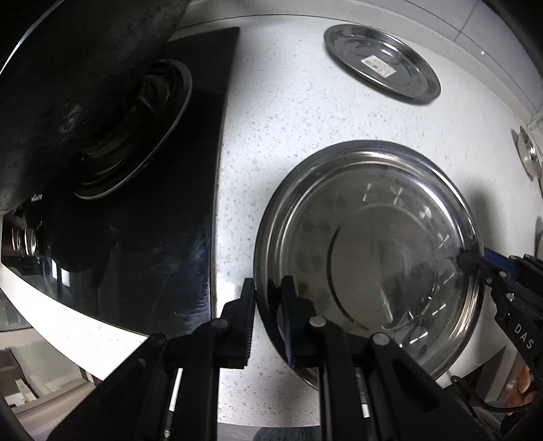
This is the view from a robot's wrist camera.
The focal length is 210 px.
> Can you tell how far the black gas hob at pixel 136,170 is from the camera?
Roughly 150 mm
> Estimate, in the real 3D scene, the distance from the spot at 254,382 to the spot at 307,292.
Roughly 83 mm
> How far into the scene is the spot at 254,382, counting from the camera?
Roughly 125 mm
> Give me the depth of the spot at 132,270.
Roughly 142 mm
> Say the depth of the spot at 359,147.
Roughly 131 mm
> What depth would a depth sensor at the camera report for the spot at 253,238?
Roughly 152 mm
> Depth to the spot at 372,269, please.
Roughly 133 mm
